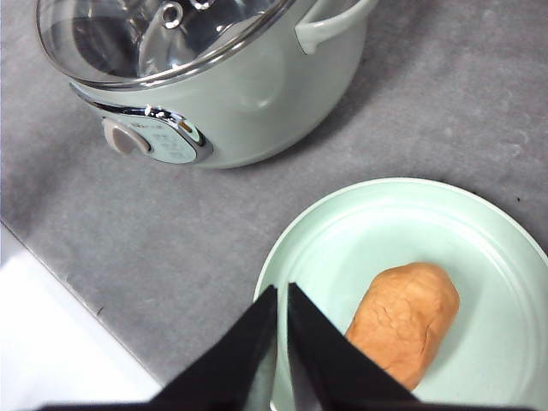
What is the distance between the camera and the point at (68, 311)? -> Looks like 36.4 centimetres.
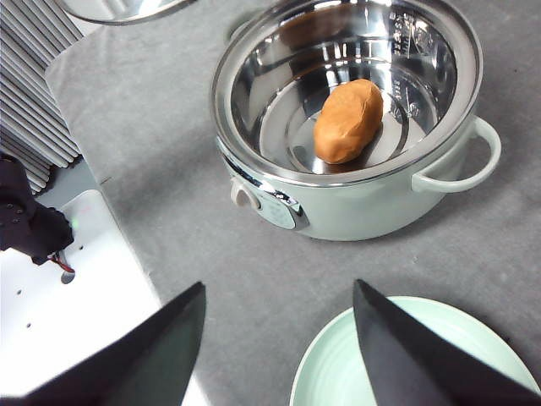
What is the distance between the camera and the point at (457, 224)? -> Looks like 38.9 centimetres.
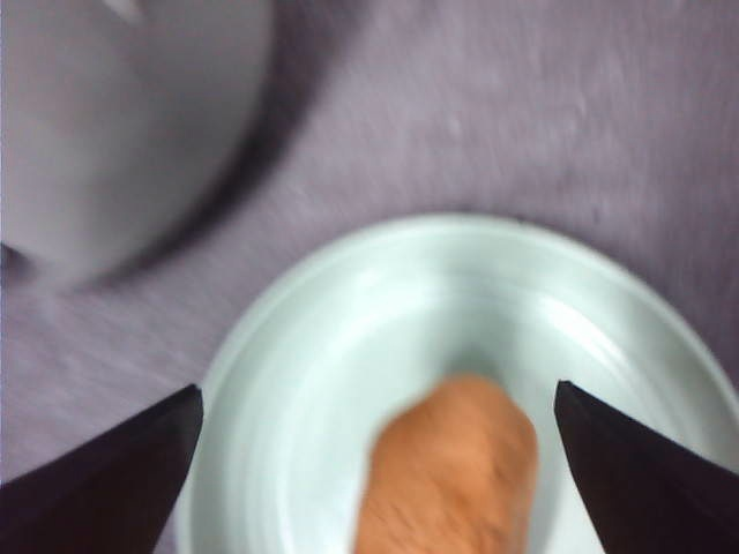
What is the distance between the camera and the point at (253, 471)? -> Looks like 21.3 centimetres.
